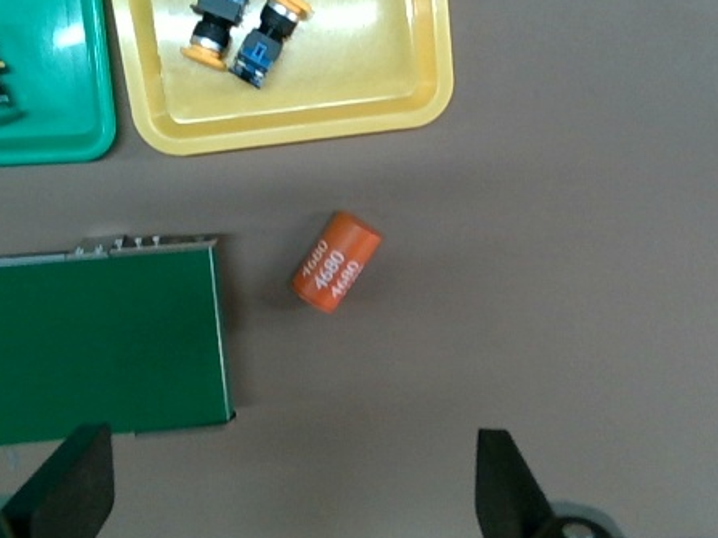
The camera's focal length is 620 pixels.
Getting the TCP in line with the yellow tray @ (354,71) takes 1 in right and 6 in up.
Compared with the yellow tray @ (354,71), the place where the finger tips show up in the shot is lower.
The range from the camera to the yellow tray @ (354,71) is 21 in.
